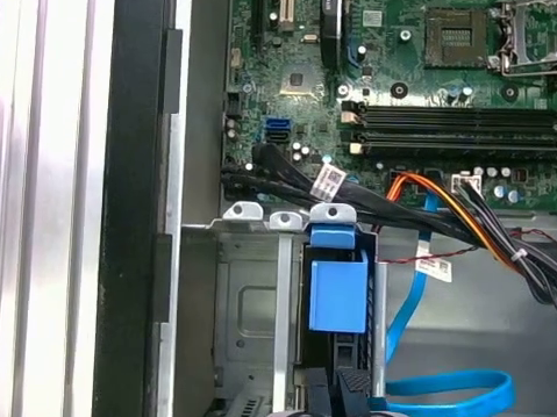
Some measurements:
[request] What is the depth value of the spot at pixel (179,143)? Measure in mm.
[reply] Around 172mm.
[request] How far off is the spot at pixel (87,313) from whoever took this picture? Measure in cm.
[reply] Around 34.9cm.
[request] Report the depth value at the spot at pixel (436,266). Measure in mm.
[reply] Around 259mm.
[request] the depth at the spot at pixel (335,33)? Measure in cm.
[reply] Around 25.3cm.
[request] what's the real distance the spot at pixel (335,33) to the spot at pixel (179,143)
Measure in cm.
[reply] Around 12.8cm.
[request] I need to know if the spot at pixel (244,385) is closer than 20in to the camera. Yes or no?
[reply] Yes.
